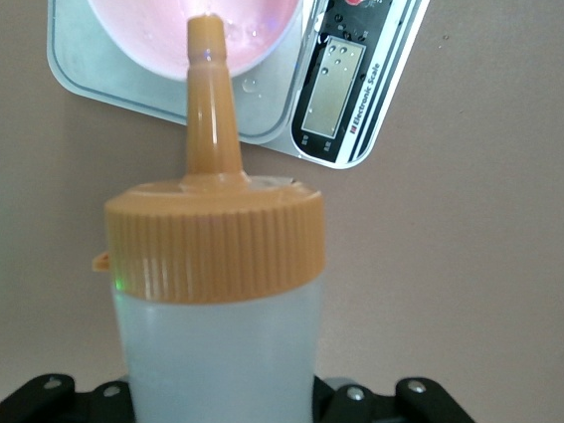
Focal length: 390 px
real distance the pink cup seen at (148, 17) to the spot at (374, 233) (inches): 7.8
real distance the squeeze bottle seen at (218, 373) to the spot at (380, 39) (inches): 7.9
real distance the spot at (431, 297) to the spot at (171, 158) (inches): 8.6
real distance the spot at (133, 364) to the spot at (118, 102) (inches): 7.4
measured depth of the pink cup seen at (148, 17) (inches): 6.1
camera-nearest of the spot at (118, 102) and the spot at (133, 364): spot at (133, 364)
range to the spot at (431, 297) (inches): 11.5
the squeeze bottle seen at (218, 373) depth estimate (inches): 3.0
